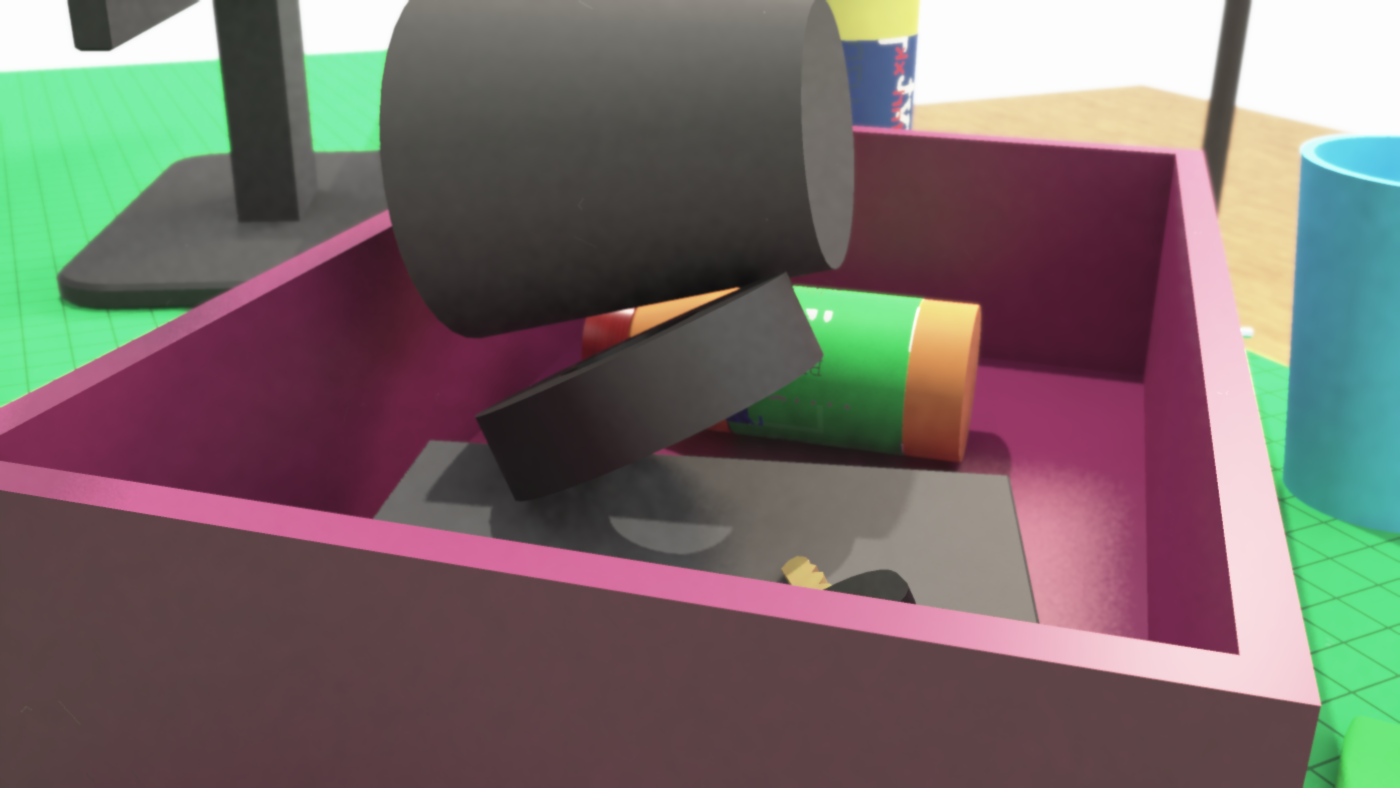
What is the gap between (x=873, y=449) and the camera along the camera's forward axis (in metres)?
0.377

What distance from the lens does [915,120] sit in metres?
5.512

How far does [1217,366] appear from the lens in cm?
25.1

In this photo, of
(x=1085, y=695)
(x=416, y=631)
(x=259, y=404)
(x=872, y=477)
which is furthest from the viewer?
(x=872, y=477)

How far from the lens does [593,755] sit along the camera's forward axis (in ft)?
0.611

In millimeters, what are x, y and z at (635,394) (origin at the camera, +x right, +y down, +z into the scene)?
(-12, 0, 254)

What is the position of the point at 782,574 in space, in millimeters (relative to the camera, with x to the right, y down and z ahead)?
(16, 35, 269)

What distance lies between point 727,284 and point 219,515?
142mm

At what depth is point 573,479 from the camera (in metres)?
0.261

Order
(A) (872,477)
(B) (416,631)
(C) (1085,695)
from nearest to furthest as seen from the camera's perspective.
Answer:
1. (C) (1085,695)
2. (B) (416,631)
3. (A) (872,477)

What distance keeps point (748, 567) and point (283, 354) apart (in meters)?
0.109

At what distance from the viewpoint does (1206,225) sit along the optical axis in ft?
1.116

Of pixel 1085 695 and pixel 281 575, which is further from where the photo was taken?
pixel 281 575

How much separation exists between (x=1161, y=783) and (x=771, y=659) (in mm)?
48

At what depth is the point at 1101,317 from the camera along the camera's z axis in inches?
17.31

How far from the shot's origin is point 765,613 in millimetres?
170

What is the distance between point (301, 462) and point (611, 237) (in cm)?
8.6

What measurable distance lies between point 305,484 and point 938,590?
0.142 m

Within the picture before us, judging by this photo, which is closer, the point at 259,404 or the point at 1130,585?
the point at 259,404

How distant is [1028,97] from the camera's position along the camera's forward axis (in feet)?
19.722

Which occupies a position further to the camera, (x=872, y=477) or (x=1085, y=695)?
(x=872, y=477)

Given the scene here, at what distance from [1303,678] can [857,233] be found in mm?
306

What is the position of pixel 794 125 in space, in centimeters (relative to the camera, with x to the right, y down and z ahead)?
(1.9, -5.4, 27.7)
